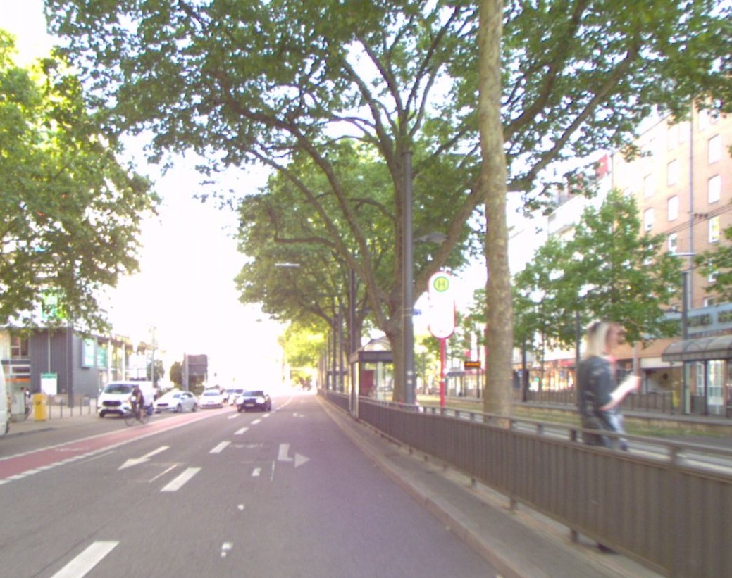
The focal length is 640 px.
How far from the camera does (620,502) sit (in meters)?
4.72

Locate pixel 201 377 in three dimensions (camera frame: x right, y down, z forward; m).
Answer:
(-20.86, 10.76, 76.67)

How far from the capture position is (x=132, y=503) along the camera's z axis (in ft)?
28.1

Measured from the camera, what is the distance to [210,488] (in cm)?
984

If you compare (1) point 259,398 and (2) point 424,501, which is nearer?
(2) point 424,501

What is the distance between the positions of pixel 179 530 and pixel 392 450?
747 centimetres

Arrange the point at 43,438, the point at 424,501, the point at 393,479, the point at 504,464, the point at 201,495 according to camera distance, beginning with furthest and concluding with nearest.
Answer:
the point at 43,438 > the point at 393,479 > the point at 201,495 > the point at 424,501 > the point at 504,464

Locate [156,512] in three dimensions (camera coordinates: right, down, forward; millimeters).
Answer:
(-2798, 2933, 7846)

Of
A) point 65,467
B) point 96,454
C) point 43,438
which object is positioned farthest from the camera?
point 43,438

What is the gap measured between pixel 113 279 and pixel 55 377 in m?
28.5

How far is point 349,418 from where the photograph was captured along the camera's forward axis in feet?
84.9

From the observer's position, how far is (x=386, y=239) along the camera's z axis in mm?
39226

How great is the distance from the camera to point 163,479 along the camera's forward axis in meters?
10.8

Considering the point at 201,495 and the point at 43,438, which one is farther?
the point at 43,438

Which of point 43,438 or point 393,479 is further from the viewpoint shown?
point 43,438

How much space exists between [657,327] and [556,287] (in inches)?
280

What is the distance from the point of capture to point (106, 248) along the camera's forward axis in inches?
1078

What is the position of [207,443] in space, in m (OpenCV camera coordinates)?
(-4.72, 4.46, 17.82)

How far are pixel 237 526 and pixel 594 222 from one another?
32.8m

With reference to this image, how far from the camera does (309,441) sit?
17.5 meters

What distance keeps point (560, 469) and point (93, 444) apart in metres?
15.7

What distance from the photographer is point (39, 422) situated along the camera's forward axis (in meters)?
26.7

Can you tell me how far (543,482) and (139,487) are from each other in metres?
6.97
